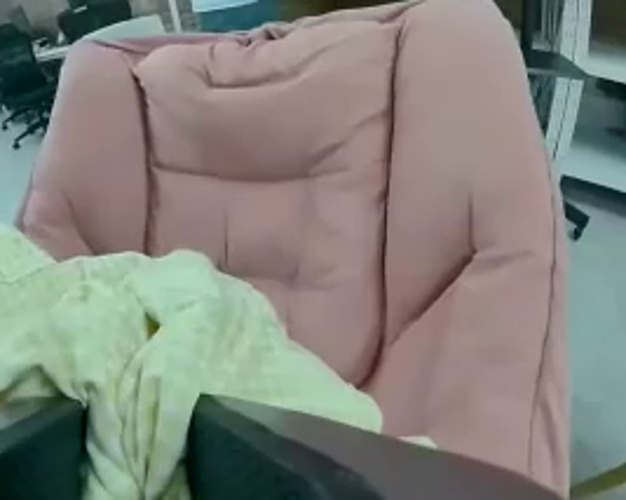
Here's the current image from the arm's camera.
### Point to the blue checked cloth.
The camera can't see the blue checked cloth from here.

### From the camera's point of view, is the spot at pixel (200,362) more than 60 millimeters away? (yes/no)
yes

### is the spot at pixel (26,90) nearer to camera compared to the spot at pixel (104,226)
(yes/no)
no

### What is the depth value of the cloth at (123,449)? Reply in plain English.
91 millimeters from the camera.

